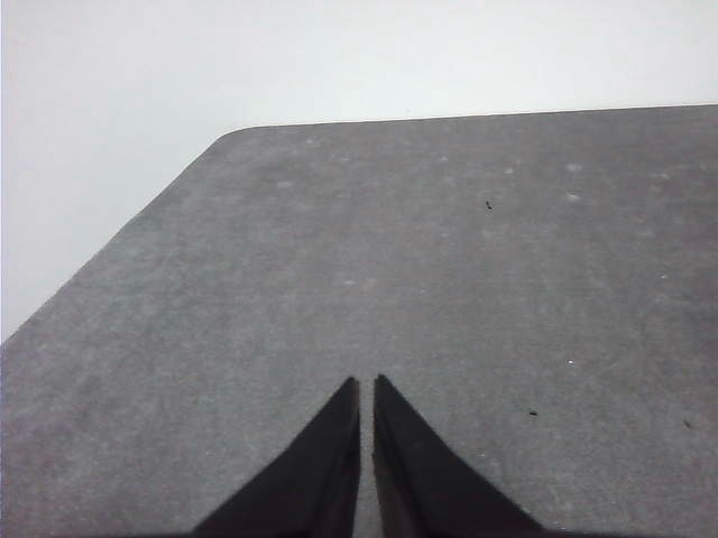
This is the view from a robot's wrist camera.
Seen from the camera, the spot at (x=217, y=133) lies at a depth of 75.3 cm.
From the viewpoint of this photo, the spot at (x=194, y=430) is 27.2 cm away.
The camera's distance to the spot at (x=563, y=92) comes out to 68.3 cm.
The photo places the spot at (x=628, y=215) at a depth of 43.5 cm.
